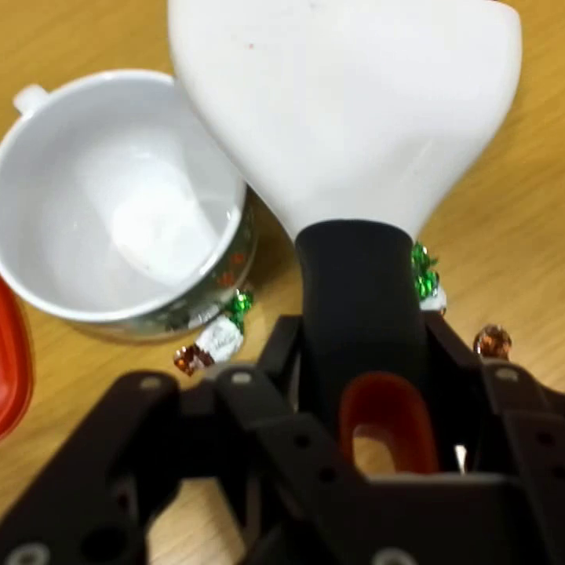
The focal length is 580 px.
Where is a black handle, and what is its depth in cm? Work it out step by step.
Position in the image: (363, 322)
Edge pixels: (303, 328), (424, 326)
Apparent span = sqrt((424 - 303)**2 + (328 - 326)**2) = 121 px
Physical span ~ 3.1 cm
Distance from the camera = focal length * physical span / apparent span = 580 * 3.1 / 121 = 14.9 cm
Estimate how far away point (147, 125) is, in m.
0.297
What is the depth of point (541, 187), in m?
0.322
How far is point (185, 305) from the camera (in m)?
0.245
